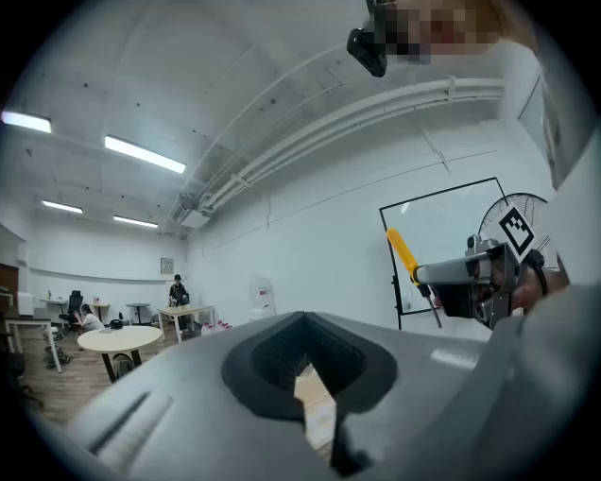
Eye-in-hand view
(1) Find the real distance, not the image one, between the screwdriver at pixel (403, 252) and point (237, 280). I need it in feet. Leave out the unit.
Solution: 8.9
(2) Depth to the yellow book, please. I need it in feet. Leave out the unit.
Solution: No yellow book in view.
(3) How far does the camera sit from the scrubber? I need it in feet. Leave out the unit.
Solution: No scrubber in view.
